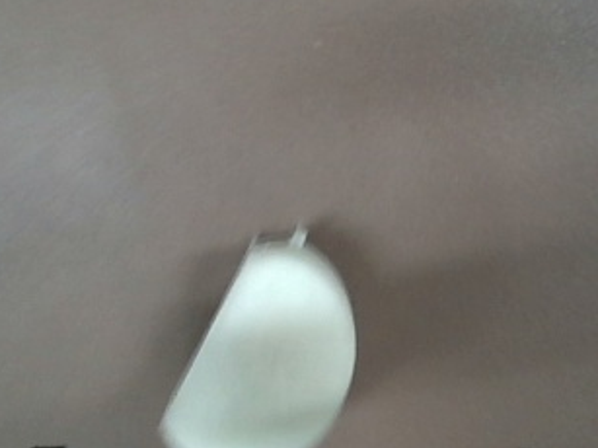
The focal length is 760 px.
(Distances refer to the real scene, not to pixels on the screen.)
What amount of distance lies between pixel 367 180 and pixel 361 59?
1.38 inches

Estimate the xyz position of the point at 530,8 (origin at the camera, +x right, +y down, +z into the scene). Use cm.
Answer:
(6.7, -6.3, 21.4)

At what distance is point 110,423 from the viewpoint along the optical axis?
234 mm

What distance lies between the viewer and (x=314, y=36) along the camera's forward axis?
0.217 m

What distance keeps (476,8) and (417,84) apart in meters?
0.028

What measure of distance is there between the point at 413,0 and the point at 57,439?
0.556 ft

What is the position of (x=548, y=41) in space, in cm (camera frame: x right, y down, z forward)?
(7.3, -5.3, 21.5)

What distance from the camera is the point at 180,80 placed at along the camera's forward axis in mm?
220

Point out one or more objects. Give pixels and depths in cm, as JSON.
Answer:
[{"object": "bun", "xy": [261, 363], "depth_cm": 19.2}]

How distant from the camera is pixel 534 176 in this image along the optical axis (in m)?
0.221

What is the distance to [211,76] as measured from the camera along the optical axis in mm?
219

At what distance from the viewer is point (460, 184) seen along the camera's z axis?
0.222 meters

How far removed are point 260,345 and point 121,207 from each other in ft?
0.212

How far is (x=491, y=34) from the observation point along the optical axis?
0.216 m

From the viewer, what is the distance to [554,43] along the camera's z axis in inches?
8.48
